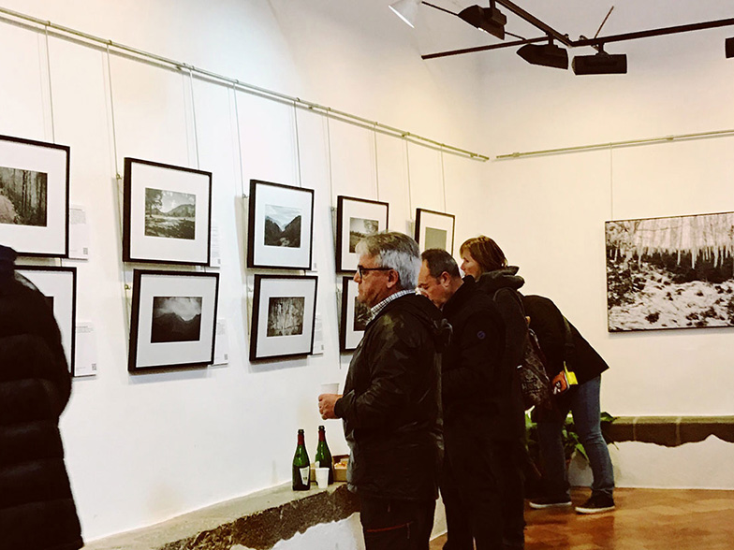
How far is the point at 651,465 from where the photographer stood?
23.8ft

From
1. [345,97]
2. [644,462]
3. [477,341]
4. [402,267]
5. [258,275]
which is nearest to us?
[402,267]

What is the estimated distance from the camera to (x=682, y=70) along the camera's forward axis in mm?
7515

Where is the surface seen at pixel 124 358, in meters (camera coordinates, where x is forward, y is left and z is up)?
(4.20, 1.09, -0.38)

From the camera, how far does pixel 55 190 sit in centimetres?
382

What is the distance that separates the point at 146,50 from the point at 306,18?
151cm

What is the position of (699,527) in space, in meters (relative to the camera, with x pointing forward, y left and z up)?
(5.75, -2.09, -1.59)

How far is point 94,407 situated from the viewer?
402cm

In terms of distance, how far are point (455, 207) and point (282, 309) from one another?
2727 mm

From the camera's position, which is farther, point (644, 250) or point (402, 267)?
point (644, 250)

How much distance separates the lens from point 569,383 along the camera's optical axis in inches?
239

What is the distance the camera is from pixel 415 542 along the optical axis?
322 cm

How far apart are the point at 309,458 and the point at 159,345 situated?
4.46 ft

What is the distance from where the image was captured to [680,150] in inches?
295

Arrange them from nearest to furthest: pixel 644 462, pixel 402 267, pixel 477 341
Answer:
1. pixel 402 267
2. pixel 477 341
3. pixel 644 462

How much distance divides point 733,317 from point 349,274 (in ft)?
10.8

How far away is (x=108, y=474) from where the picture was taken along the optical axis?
4048 mm

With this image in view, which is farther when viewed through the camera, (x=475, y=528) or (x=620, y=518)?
(x=620, y=518)

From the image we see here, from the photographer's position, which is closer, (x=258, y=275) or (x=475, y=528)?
(x=475, y=528)

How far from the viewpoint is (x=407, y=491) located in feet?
10.4

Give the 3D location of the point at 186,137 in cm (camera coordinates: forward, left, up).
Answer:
(464, 90, 69)

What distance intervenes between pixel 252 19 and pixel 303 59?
0.52 m

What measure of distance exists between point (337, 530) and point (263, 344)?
1.08 meters
